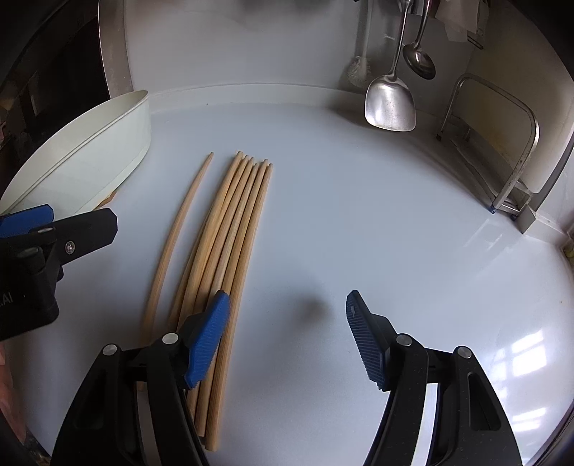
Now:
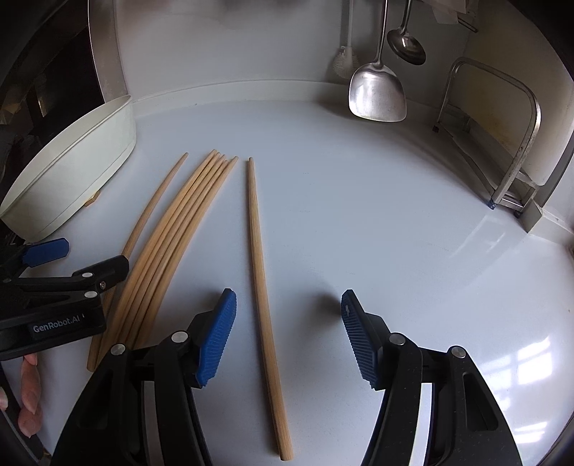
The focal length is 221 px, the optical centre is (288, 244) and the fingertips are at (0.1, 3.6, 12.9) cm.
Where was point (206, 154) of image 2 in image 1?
[232, 155]
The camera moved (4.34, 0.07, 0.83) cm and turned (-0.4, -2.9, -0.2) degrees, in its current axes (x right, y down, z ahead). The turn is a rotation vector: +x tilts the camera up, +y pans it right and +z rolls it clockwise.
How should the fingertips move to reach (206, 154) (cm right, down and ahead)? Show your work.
Same point in image 1: (232, 155)
Lens distortion: too large to triangulate
Estimated depth ≈ 22.1 cm
Right of the camera ≈ -9.2 cm
Down from the camera ≈ -10.0 cm
From the fingertips = (right, down, depth) − fingertips = (-9.2, -10.0, 22.1) − (0.1, 3.6, 12.9) = (-9.3, -13.6, 9.2) cm
Between the fingers? no
